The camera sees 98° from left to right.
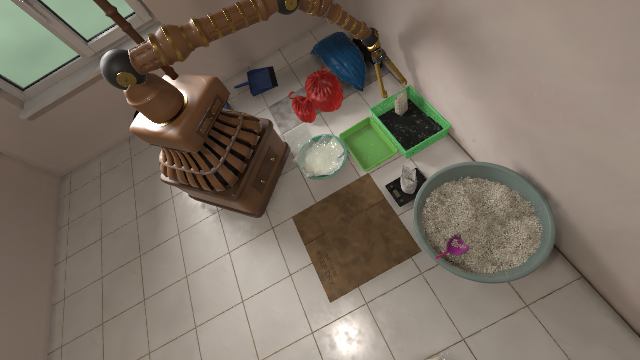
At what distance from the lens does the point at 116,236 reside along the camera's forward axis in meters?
1.983

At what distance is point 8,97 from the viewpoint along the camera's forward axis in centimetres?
189.1

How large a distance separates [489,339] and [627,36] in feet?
3.677

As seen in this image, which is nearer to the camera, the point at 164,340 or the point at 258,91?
the point at 164,340

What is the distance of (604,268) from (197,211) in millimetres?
2049

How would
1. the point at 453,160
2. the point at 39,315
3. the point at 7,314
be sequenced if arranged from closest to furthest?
the point at 453,160
the point at 7,314
the point at 39,315

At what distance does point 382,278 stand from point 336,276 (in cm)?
23.1

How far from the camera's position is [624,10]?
589mm

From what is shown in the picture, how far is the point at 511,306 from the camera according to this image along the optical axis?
1.190 metres

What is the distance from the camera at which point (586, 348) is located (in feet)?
3.515

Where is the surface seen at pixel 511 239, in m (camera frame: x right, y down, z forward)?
(0.780, 0.242, 1.142)

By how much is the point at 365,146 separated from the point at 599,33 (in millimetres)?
1141

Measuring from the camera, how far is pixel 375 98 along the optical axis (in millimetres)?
1864

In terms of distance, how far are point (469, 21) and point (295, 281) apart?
1.382 metres

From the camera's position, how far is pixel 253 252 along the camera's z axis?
5.358ft

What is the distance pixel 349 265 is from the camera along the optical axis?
1445mm

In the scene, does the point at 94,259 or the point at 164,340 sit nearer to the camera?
the point at 164,340

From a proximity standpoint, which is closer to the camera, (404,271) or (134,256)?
(404,271)

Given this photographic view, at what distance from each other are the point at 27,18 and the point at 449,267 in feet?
14.514

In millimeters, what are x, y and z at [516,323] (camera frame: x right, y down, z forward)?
(813, 594, 1162)

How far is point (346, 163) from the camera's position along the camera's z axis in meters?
1.714

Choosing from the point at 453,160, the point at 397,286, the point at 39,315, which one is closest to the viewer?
the point at 397,286

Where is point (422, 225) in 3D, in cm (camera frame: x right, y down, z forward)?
(46.5, 20.6, 127.2)
